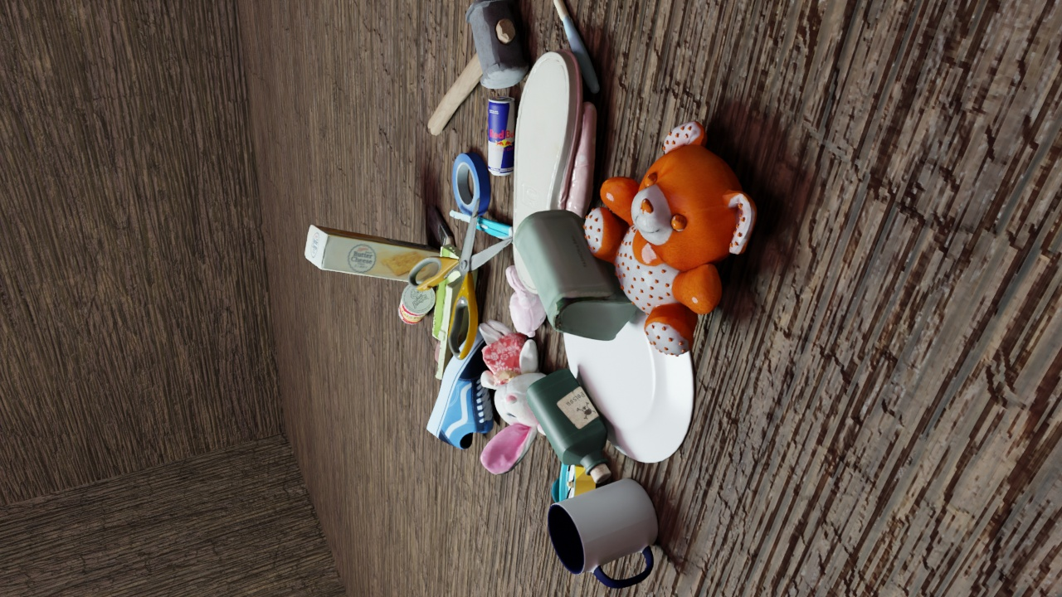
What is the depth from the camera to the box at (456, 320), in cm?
117.9
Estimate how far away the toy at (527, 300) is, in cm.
95.1
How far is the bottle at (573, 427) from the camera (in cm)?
87.8
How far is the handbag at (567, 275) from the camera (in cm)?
76.0
